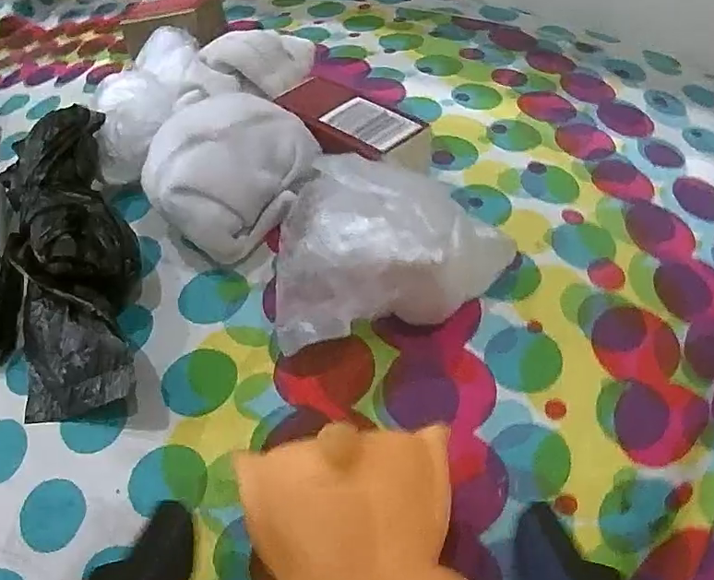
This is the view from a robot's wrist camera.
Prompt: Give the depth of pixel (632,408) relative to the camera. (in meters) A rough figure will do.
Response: 0.16 meters, roughly.

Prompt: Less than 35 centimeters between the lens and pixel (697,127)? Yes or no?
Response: Yes.

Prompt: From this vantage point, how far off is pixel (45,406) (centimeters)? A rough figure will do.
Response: That's 17 centimeters.

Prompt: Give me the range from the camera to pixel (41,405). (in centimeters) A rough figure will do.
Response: That's 17 centimeters.

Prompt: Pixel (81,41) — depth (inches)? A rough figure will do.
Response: Approximately 14 inches.

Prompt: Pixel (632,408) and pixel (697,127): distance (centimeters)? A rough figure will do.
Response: Around 18 centimeters.

